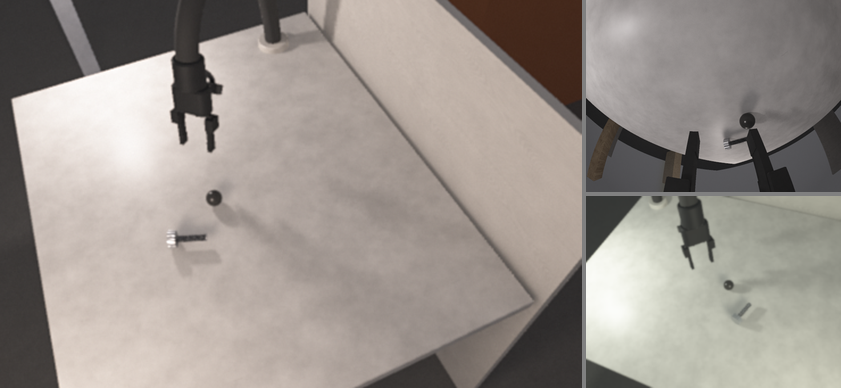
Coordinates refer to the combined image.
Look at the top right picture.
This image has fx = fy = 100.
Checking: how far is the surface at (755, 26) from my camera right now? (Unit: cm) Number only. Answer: 11.1
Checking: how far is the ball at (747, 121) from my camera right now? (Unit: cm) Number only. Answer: 20.2
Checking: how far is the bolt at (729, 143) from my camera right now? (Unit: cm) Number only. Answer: 29.5
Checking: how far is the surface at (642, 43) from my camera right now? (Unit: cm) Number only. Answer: 11.7
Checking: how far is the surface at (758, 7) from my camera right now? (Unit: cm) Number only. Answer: 9.1
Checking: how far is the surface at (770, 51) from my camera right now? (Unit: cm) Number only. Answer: 13.5
